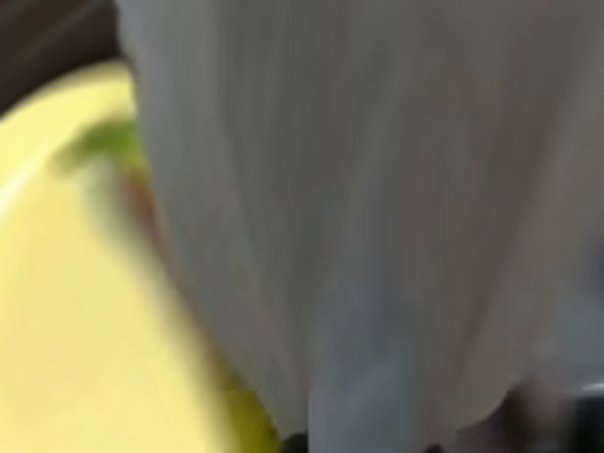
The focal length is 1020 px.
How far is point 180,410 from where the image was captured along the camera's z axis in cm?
34.0

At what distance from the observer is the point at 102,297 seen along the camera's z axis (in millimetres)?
349

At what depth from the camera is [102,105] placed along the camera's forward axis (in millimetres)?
335

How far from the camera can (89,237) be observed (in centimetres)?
34.9

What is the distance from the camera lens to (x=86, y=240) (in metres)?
0.350

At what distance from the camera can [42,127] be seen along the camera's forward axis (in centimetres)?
34.4

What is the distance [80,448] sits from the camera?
353mm

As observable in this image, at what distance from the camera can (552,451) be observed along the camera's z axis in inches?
11.68

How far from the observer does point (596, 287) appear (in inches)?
11.41
